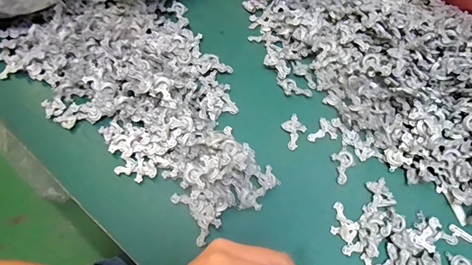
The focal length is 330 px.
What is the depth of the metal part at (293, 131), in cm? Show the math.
Endpoints: (280, 124), (297, 146)
Physical size ≈ 3.7 cm
Size in the image = √((297 - 280)² + (146 - 124)²) = 28 px
Depth = focal length · physical size / size in the image = 330 · 3.7 / 28 = 43.6 cm
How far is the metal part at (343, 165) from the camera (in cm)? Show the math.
Endpoints: (335, 153), (343, 184)
Physical size ≈ 4.2 cm
Size in the image = √((343 - 335)² + (184 - 153)²) = 32 px
Depth = focal length · physical size / size in the image = 330 · 4.2 / 32 = 43.3 cm
